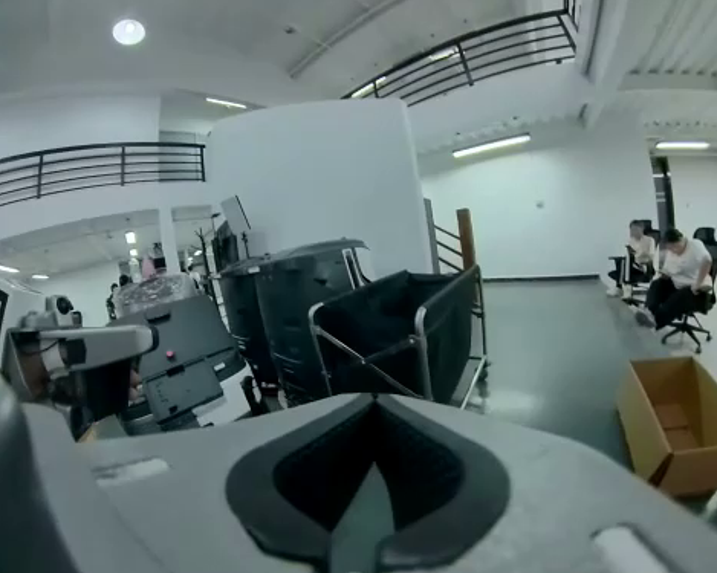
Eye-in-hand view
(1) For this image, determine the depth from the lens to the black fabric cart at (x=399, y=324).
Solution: The black fabric cart at (x=399, y=324) lies at roughly 72.3 centimetres from the camera.
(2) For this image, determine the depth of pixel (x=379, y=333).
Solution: Pixel (x=379, y=333) lies at roughly 77.4 centimetres from the camera.
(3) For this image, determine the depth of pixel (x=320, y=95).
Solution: Pixel (x=320, y=95) lies at roughly 549.6 centimetres from the camera.
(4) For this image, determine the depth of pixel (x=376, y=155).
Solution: Pixel (x=376, y=155) lies at roughly 150.7 centimetres from the camera.
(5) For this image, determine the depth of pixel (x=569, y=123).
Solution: Pixel (x=569, y=123) lies at roughly 220.8 centimetres from the camera.
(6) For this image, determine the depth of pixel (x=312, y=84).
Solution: Pixel (x=312, y=84) lies at roughly 523.1 centimetres from the camera.
